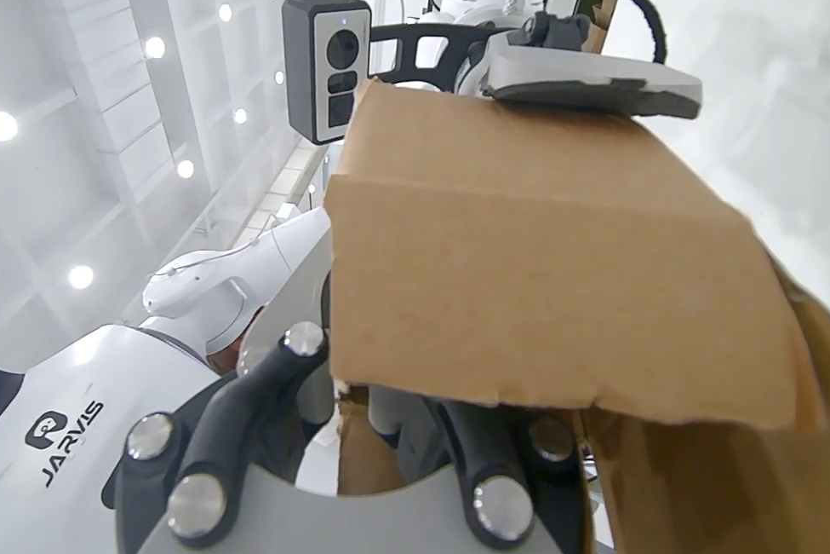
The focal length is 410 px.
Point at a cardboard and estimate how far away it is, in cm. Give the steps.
Position in the image: (539, 259)
Opposite edges: (332, 229), (783, 294)
Size in pixels = √((783 − 332)² + (294 − 229)²) = 456 px
Actual size ≈ 7.3 cm
Depth = focal length × actual size ÷ size in pixels = 410 × 7.3 ÷ 456 = 6.6 cm
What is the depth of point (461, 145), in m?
0.088
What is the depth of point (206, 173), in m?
5.042
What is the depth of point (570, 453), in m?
0.065
